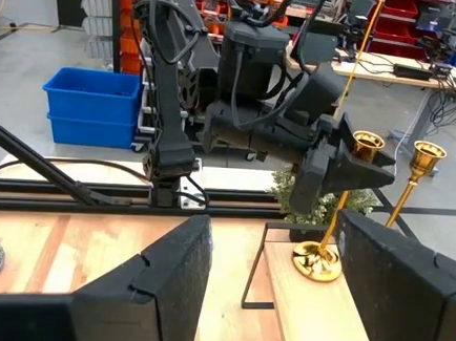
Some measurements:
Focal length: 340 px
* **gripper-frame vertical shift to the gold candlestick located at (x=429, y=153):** down 5.6 cm
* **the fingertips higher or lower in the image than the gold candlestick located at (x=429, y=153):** lower
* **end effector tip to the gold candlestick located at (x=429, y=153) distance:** 31.2 cm
